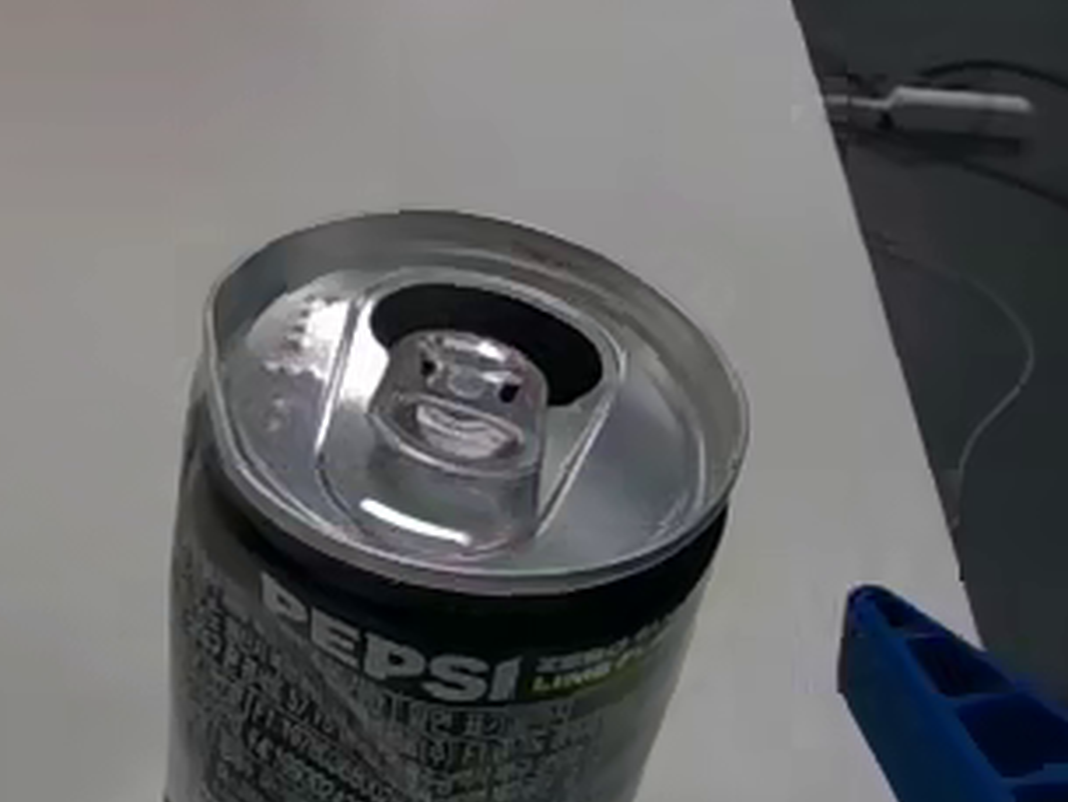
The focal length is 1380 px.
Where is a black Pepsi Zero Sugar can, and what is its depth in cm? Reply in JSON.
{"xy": [439, 569], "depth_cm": 11.3}
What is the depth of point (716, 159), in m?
0.376
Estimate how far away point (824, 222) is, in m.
0.356
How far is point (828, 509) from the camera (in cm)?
26.9
